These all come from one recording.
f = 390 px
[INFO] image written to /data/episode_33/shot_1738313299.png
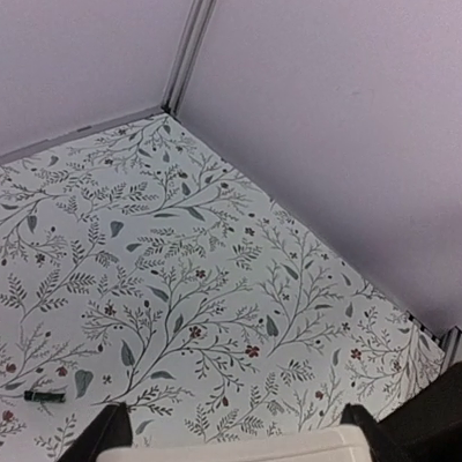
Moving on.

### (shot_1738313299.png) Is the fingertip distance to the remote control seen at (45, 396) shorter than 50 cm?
yes

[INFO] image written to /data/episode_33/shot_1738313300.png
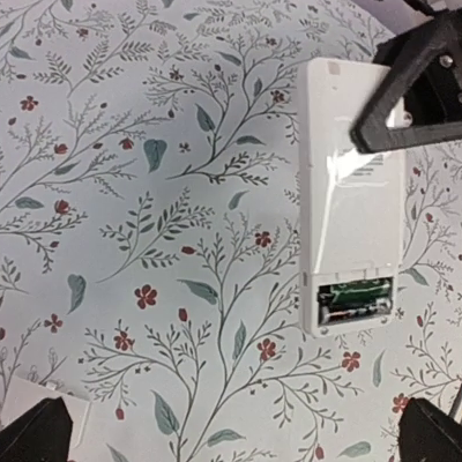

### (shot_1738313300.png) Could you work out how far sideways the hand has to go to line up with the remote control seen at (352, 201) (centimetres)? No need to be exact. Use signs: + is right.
5

